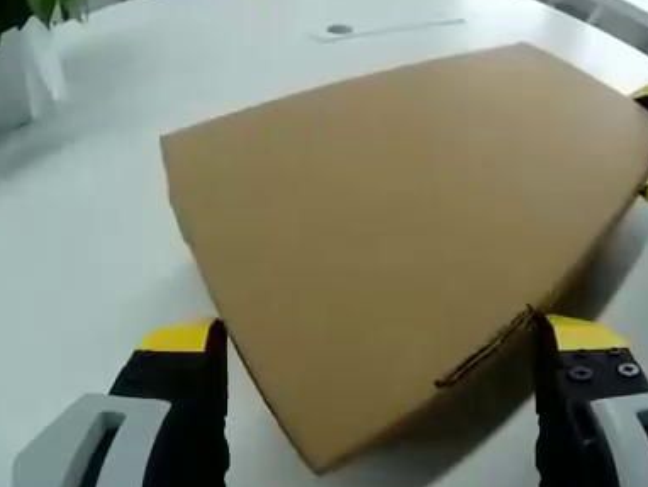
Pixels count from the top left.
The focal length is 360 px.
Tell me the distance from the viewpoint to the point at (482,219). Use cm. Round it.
It's about 12 cm away.

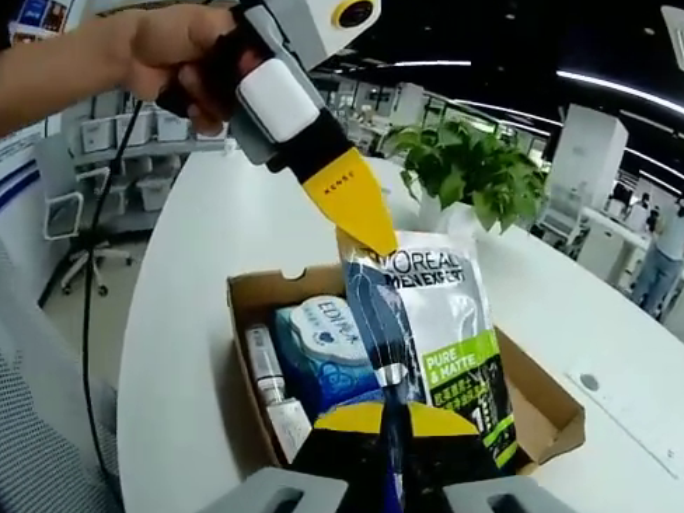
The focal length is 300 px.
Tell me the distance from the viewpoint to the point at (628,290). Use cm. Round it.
It's about 184 cm away.

